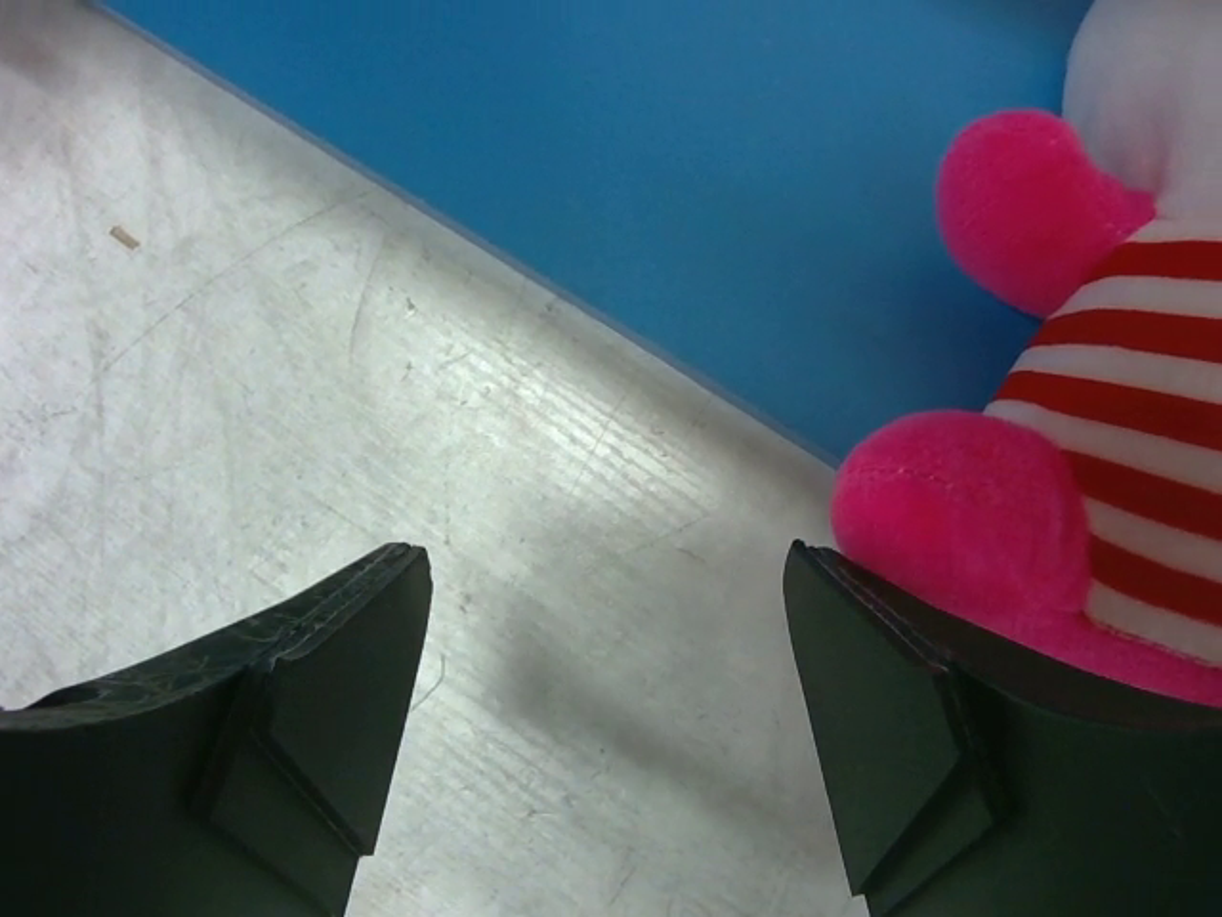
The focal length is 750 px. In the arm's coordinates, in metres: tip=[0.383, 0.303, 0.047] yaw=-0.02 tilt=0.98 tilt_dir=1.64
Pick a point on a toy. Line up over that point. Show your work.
Toy: at (1054, 516)
Spot straight below the gripper: (616, 547)
Gap right in the picture ≈ 0.077 m
Gap up in the picture ≈ 0.006 m
Picture right, in the arm's axes = (cos(yaw), sin(yaw)) = (cos(-0.02), sin(-0.02)) = (1.000, -0.020)
Picture up, in the arm's axes = (-sin(yaw), cos(yaw)) = (0.020, 1.000)
Move = gap right × picture right + gap up × picture up = 0.077 × (1.000, -0.020) + 0.006 × (0.020, 1.000) = (0.077, 0.004) m
Goal = tip + move = (0.383, 0.303) + (0.077, 0.004) = (0.460, 0.307) m
Distance to move = √(0.077² + 0.004²) = 0.077 m
Lined up to begin with (within 0.02 m)? 0.077 ≥ 0.02, so no
